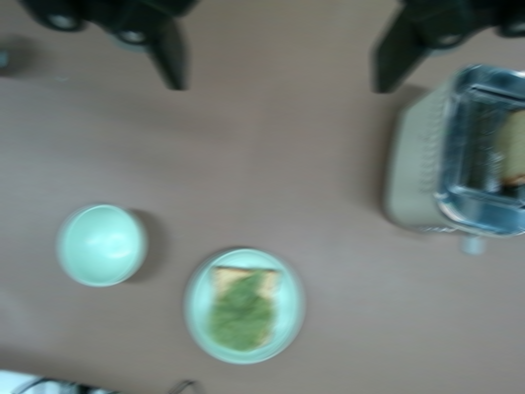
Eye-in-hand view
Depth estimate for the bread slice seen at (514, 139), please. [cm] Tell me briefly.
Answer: 45.4 cm.
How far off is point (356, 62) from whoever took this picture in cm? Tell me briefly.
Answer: Estimated at 64.9 cm.
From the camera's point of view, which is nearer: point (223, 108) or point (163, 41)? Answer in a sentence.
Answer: Point (163, 41) is closer to the camera.
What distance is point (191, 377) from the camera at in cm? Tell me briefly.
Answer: Looks like 57.0 cm.
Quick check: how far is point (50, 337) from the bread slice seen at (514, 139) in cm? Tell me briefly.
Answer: 81.8 cm
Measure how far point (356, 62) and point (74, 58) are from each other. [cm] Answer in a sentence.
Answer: I'd say 56.1 cm.
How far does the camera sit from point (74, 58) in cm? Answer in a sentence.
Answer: The camera is 61.4 cm from point (74, 58).
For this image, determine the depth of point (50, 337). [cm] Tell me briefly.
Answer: Estimated at 56.2 cm.
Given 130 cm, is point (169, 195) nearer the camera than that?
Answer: yes
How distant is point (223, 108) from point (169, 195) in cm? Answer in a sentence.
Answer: They're about 19.9 cm apart.
